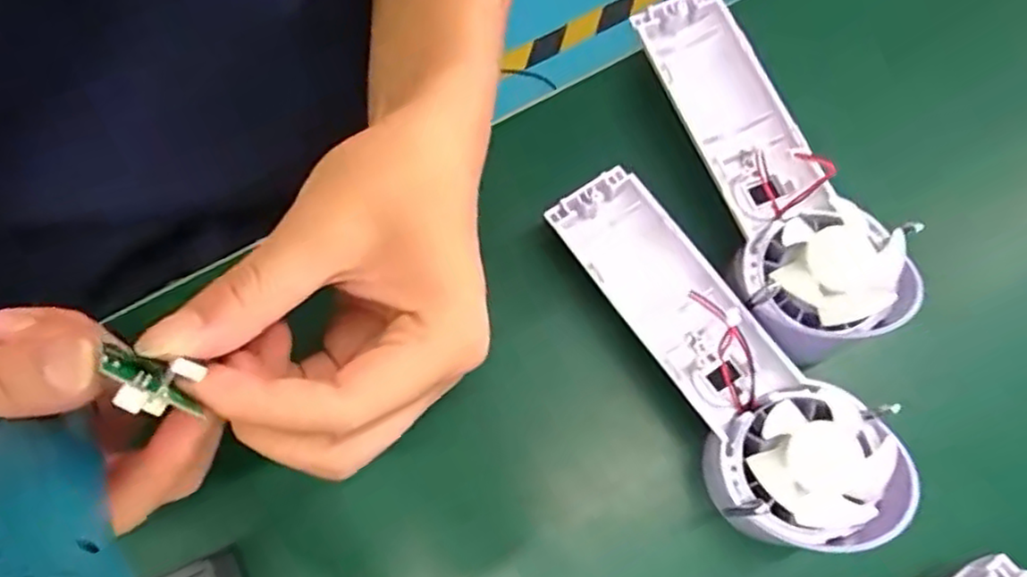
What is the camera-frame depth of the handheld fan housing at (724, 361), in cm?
27.2
